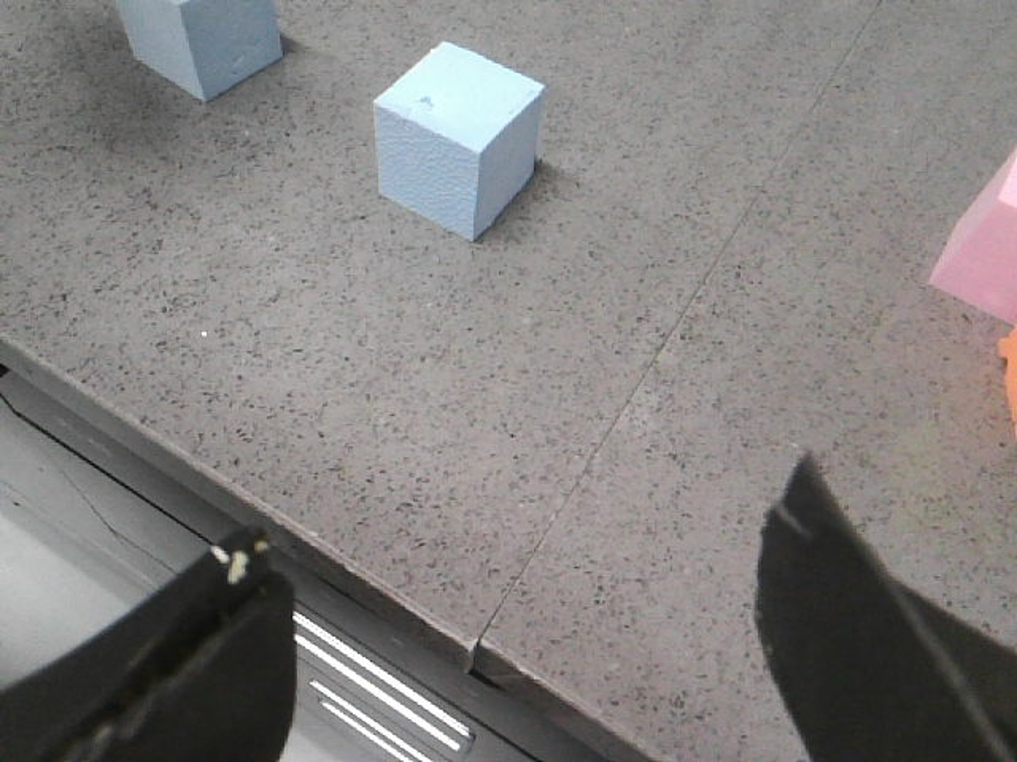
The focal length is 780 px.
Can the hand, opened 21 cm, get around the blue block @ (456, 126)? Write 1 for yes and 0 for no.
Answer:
1
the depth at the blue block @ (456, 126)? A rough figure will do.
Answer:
Somewhere near 36 cm.
